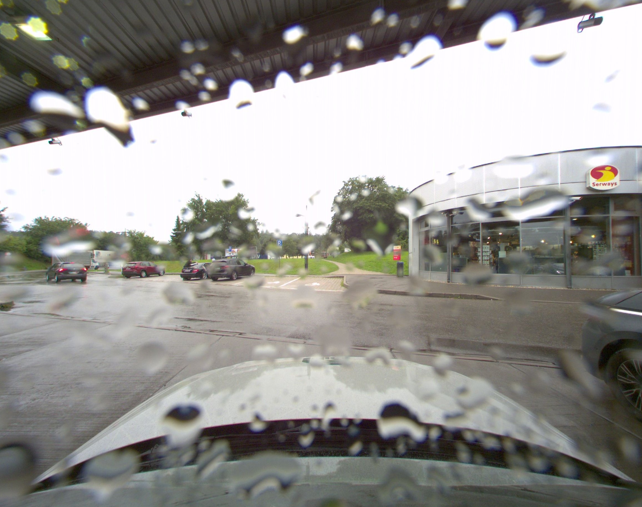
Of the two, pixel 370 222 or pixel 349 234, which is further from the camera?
pixel 349 234

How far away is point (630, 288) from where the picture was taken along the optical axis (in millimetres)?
2562

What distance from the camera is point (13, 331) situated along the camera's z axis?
5.79m

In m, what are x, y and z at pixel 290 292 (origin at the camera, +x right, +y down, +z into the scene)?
(-1.39, 1.75, 12.33)

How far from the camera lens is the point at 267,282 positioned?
17.4 m

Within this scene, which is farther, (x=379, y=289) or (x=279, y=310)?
(x=379, y=289)

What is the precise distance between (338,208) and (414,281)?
3076 centimetres

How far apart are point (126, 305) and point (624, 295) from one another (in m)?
11.3

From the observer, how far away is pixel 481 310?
7.55 m

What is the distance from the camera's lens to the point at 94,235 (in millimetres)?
73042

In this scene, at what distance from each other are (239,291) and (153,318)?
617 centimetres

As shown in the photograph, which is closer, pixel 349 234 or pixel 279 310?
pixel 279 310

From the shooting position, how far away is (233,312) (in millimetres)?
7625

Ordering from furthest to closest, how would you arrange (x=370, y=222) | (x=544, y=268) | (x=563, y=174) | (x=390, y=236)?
(x=370, y=222) → (x=390, y=236) → (x=544, y=268) → (x=563, y=174)

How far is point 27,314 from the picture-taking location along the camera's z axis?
753 cm

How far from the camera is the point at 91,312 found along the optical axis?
7921mm

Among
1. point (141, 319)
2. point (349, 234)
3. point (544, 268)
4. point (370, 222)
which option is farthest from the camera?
point (349, 234)

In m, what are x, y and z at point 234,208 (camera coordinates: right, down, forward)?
(-16.35, -8.29, 50.95)

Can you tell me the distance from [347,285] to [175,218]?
44075 millimetres

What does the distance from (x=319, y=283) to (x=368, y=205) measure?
27876mm

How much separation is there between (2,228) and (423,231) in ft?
212

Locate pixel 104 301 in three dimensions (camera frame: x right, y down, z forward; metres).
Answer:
(-7.99, 1.75, 9.94)

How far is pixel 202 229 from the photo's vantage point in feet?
176
